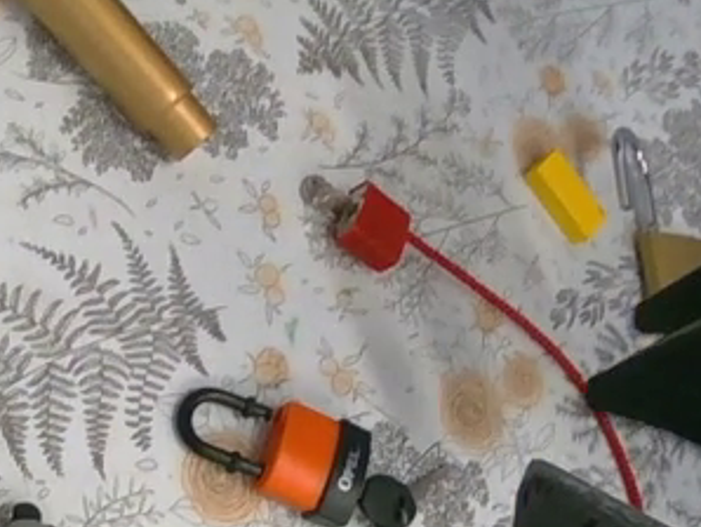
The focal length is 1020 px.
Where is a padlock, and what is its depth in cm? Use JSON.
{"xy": [311, 464], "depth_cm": 43.1}
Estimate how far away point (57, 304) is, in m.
0.420
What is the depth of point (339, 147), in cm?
51.5
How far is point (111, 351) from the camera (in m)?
0.426
